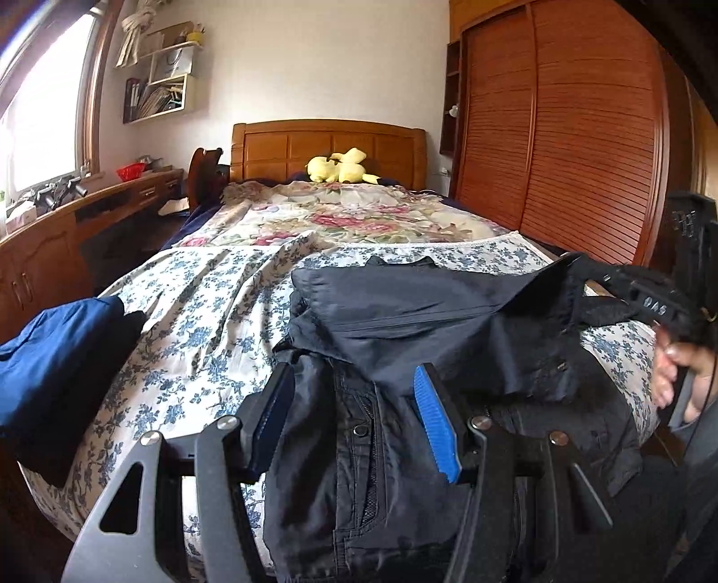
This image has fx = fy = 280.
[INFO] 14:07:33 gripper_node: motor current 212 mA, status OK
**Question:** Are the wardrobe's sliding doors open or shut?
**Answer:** Shut

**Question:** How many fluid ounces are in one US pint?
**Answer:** There are 16 US fluid ounces in one US pint.

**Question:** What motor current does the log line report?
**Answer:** The log line reports a motor current of 212 mA.

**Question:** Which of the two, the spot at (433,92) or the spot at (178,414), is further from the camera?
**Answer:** The spot at (433,92)

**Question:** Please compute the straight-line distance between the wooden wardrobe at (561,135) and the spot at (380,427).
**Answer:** 1296 mm

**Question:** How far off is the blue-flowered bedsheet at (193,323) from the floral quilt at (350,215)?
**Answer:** 941 mm

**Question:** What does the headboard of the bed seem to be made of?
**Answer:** Brown wood

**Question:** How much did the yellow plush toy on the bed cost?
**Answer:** I can't tell the toy's price from a photo.

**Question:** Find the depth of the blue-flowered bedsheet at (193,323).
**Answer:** 443 mm

